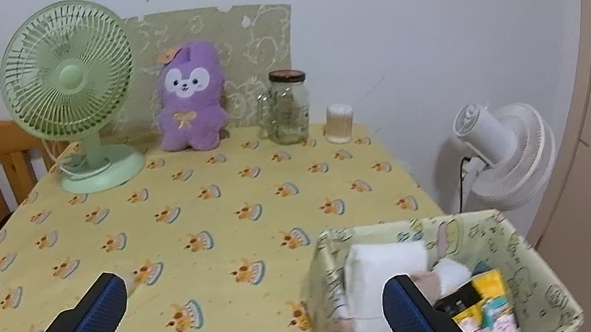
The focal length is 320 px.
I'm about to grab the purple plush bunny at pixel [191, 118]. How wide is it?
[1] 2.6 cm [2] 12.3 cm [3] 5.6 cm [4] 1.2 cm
2
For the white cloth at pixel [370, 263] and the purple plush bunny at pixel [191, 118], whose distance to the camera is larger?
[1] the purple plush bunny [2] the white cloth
1
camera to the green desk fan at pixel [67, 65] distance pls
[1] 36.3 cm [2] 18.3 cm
1
